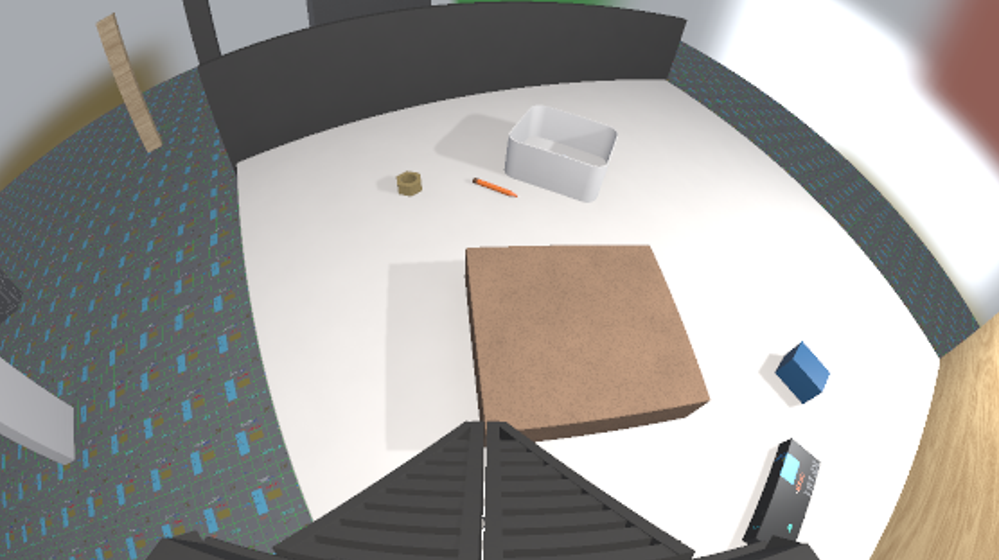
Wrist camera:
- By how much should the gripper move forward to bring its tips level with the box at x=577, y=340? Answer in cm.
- 30.6 centimeters
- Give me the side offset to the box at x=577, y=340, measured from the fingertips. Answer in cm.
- right by 9.0 centimeters
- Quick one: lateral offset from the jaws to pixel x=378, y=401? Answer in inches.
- left by 5.0 inches
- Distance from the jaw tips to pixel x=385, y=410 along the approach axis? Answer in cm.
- 28.3 centimeters
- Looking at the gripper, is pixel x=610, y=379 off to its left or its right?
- right
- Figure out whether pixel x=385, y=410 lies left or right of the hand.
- left
